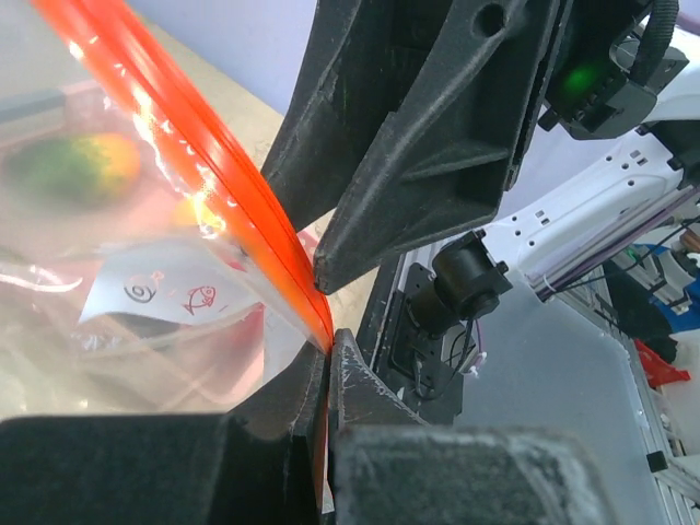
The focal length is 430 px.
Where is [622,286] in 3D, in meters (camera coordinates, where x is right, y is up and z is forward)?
(0.796, -0.059, 1.255)

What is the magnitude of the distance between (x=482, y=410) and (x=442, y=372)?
7.4 cm

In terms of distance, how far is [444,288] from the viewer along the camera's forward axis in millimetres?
514

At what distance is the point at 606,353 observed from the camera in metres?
0.843

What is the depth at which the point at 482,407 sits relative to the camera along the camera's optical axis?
1.792ft

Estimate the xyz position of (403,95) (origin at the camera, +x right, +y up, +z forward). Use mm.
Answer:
(18, 64, 159)

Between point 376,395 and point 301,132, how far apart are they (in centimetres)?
7.6

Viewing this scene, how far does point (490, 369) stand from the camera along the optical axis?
60.3 cm

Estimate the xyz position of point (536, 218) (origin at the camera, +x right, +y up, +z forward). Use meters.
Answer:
(0.194, 0.052, 0.455)

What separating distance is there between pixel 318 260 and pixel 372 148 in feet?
0.106

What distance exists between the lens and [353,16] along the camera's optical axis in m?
0.124

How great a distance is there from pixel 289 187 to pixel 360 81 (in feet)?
0.141

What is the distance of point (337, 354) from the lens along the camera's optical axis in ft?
0.380

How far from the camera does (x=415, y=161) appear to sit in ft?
0.380

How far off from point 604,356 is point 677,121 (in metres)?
0.568

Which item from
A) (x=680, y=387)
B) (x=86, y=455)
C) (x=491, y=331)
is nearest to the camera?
(x=86, y=455)

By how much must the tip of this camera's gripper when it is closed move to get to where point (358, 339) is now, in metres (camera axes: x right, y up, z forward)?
(0.011, -0.063, 0.360)

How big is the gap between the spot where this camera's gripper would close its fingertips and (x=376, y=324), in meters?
0.396

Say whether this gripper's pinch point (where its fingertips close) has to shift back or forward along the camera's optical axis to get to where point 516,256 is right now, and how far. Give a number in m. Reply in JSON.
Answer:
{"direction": "forward", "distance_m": 0.311}

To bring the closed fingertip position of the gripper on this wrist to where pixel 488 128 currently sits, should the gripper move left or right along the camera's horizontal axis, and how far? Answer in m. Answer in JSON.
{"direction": "right", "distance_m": 0.051}

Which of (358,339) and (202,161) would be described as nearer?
(202,161)

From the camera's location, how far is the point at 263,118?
2.212ft

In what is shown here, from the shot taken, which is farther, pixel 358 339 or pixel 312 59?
pixel 358 339

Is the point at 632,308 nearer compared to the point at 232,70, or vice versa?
the point at 232,70

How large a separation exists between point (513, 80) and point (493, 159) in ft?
0.078

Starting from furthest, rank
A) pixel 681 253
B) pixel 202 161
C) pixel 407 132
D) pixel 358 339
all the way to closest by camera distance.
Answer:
pixel 681 253 → pixel 358 339 → pixel 407 132 → pixel 202 161

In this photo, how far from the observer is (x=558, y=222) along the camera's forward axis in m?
0.443
